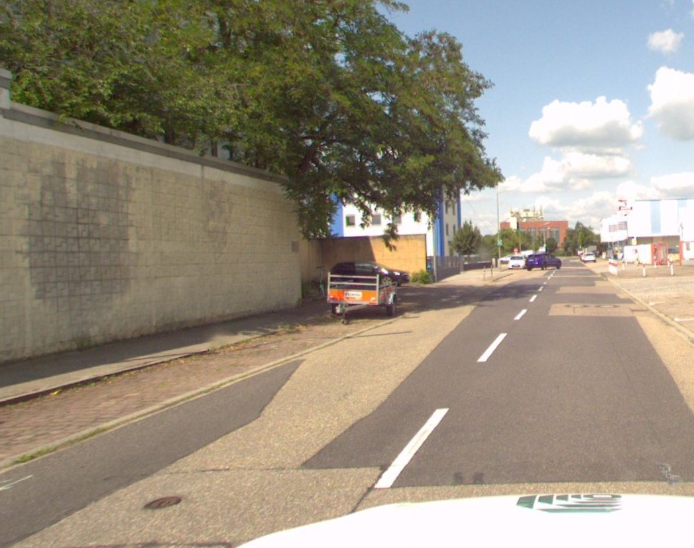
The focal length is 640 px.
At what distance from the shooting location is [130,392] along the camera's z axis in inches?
389

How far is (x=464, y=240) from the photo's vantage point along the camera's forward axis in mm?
76250

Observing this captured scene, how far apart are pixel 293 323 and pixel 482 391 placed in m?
11.2

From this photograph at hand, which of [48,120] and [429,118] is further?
[429,118]

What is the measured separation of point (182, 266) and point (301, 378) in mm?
7429

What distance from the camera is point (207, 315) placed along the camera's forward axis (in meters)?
17.0

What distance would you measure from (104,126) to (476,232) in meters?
65.7

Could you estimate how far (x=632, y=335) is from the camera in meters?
11.1

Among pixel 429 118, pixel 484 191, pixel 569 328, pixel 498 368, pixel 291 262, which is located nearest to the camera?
pixel 498 368

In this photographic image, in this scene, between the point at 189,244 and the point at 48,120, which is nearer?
the point at 48,120

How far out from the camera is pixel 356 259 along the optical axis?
38.9m

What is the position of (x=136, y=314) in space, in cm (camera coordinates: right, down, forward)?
(-381, 76, 1478)

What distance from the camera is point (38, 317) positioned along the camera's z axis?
12.6m

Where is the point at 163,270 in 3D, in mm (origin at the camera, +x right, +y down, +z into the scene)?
(-3536, -88, 15577)

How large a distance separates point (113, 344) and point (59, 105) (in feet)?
14.3

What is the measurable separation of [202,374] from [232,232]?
295 inches

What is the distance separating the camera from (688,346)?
31.4 ft

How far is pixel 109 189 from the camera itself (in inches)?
556

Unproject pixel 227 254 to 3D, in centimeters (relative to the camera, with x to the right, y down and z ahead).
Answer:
(-267, -50, 1792)

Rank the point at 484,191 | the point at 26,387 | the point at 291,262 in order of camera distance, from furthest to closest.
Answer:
the point at 484,191
the point at 291,262
the point at 26,387

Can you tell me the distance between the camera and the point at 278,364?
1155 centimetres

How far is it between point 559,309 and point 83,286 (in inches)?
439

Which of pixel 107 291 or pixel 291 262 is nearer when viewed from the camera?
pixel 107 291
